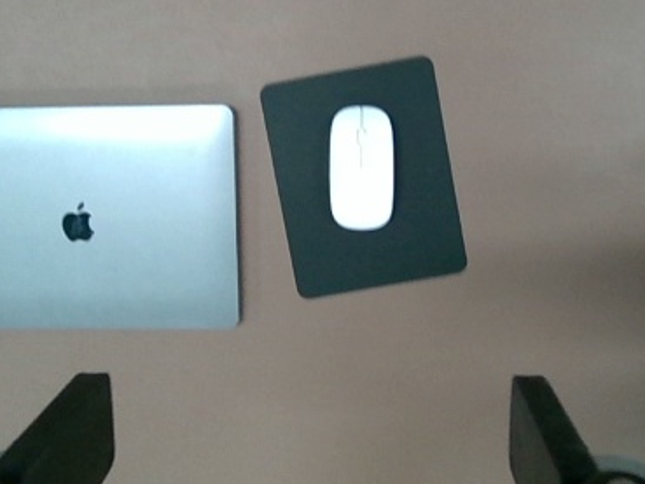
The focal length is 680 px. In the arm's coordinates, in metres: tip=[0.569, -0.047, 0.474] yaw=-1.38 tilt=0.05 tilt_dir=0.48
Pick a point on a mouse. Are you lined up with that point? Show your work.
Mouse: pixel (360, 137)
Going straight down, the gripper lands at: (350, 202)
Gap right in the image ~ 0.010 m
Gap up in the image ~ 0.058 m
Image right, in the arm's axes = (cos(yaw), sin(yaw)) = (cos(-1.38), sin(-1.38)) = (0.190, -0.982)
Image up, in the arm's axes = (-sin(yaw), cos(yaw)) = (0.982, 0.190)
Move = gap right * image right + gap up * image up = 0.010 * (0.190, -0.982) + 0.058 * (0.982, 0.190) = (0.059, 0.001) m
New position = tip + move = (0.569, -0.047) + (0.059, 0.001) = (0.628, -0.046) m
Length of the move = sqrt(0.059**2 + 0.001**2) = 0.059 m
Lined up (within 0.02 m)? 0.059 >= 0.02, so no
